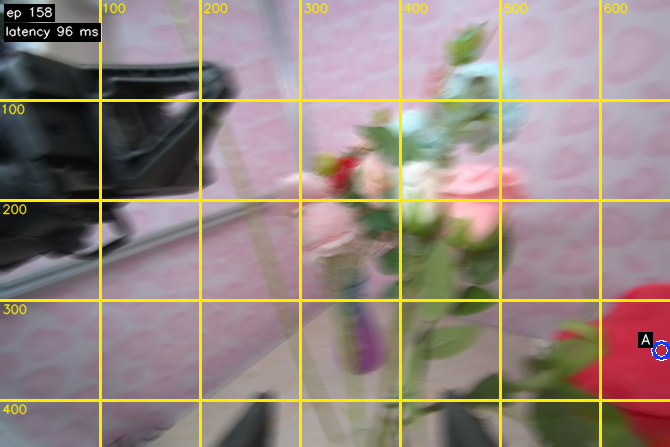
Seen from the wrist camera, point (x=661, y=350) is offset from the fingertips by 10.5 cm right.
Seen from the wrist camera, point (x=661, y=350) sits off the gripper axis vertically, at 1.7 cm up.
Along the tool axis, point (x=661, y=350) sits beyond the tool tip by 0.6 cm.
